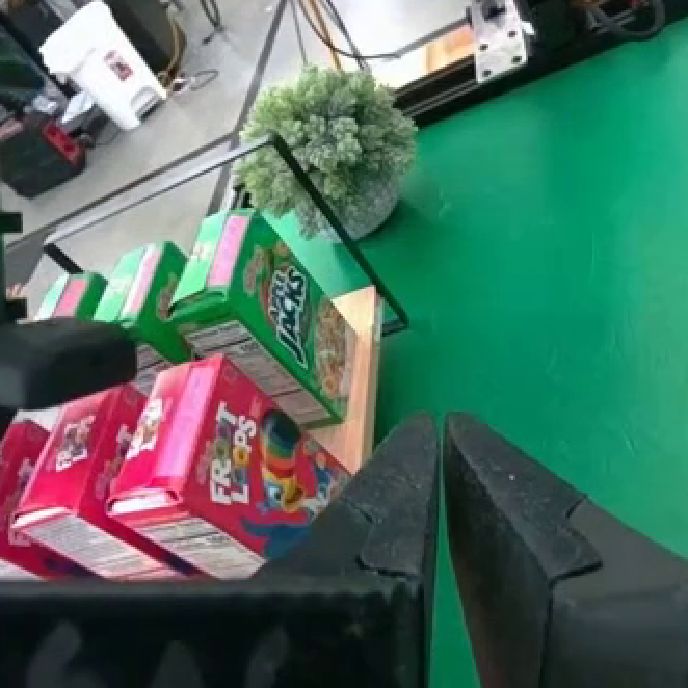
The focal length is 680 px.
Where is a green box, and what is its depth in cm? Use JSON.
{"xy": [254, 312], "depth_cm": 35.3}
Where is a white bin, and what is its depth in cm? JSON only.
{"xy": [88, 48], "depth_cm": 350.8}
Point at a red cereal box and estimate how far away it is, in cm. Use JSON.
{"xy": [61, 516], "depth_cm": 28.8}
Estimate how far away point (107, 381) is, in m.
0.28
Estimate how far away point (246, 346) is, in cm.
35.7
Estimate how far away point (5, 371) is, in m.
0.26
